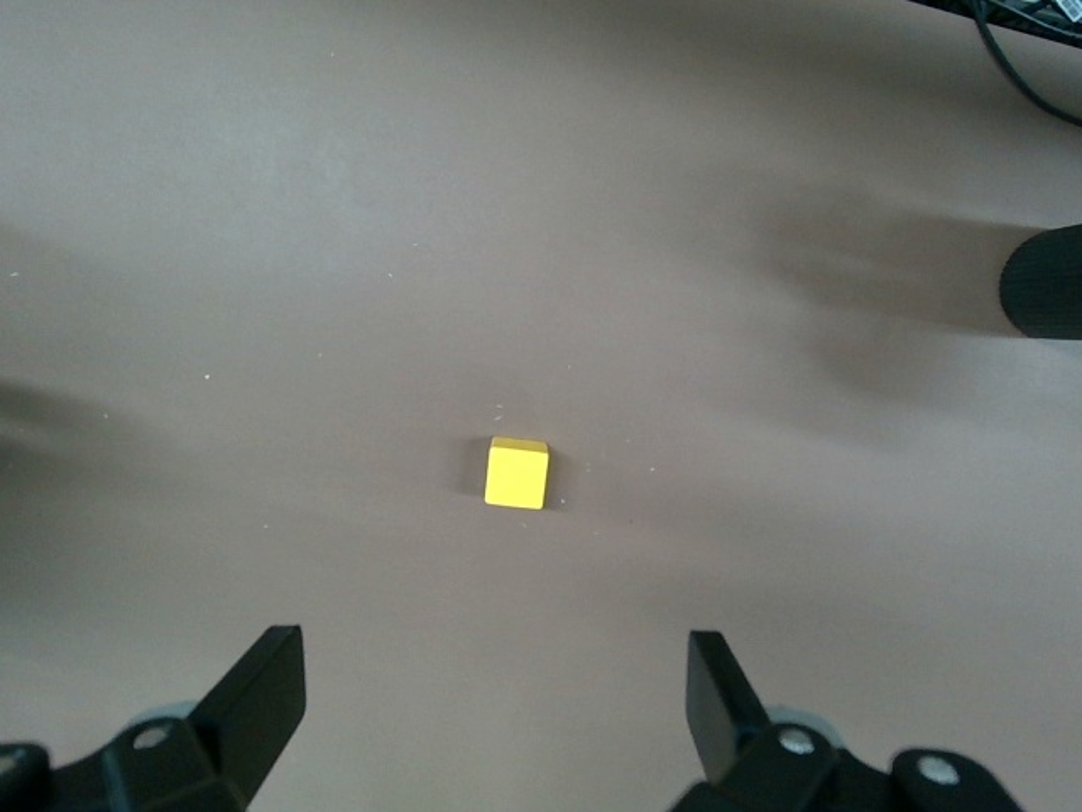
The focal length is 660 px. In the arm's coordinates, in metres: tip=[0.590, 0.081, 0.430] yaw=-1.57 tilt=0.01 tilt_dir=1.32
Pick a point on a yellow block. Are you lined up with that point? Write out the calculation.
Yellow block: at (516, 464)
Spot straight below the gripper: (534, 420)
Offset right in the image ≈ -0.015 m
Offset up in the image ≈ -0.030 m
Image right, in the arm's axes = (cos(yaw), sin(yaw)) = (cos(-1.57), sin(-1.57)) = (0.001, -1.000)
Image up, in the arm's axes = (-sin(yaw), cos(yaw)) = (1.000, 0.001)
Move = offset right × image right + offset up × image up = -0.015 × (0.001, -1.000) + (-0.030) × (1.000, 0.001) = (-0.030, 0.015) m
Goal = tip + move = (0.590, 0.081) + (-0.030, 0.015) = (0.560, 0.096) m
Distance to move = √((-0.030)² + 0.015²) = 0.034 m
Lined up (within 0.02 m)? 0.034 ≥ 0.02, so no
